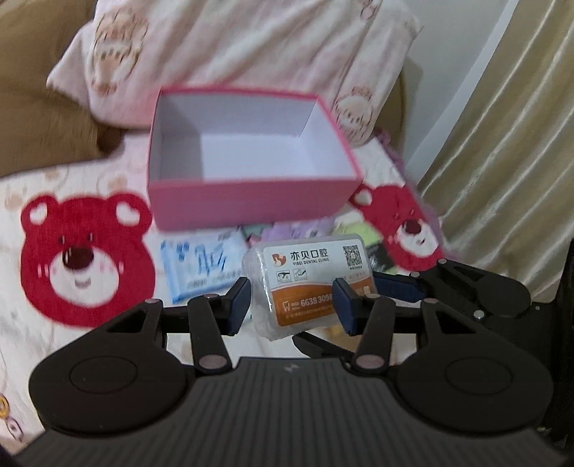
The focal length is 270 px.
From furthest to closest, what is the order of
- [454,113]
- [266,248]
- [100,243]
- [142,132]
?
1. [454,113]
2. [142,132]
3. [100,243]
4. [266,248]

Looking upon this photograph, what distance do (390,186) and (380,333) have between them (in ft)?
1.71

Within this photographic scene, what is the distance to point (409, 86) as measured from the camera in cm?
78.5

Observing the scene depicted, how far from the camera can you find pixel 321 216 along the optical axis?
0.44 meters

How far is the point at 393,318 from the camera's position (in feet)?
0.27

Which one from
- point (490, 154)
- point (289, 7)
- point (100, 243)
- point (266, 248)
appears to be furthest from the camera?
point (490, 154)

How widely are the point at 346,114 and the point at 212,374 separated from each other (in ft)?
1.87

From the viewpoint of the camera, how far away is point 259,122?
1.608ft

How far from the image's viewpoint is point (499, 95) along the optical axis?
1.658ft

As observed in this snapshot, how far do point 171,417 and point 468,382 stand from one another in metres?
0.07

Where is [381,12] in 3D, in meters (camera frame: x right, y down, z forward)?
(0.187, -0.430, 0.399)

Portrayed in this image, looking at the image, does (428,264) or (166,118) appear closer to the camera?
(166,118)

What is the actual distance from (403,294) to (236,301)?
11.6cm

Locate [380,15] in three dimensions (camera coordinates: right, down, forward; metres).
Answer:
(0.183, -0.422, 0.404)

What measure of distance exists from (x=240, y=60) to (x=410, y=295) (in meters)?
0.44

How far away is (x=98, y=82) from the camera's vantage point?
299 mm

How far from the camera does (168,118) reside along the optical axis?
0.41 meters

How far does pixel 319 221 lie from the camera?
432 millimetres

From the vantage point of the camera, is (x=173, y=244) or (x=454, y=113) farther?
(x=454, y=113)

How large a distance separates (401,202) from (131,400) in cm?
56.7

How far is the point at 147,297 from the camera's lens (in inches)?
12.05

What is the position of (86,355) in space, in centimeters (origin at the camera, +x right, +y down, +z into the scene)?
(-5.5, 3.6, 5.0)

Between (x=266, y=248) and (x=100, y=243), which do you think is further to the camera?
(x=100, y=243)
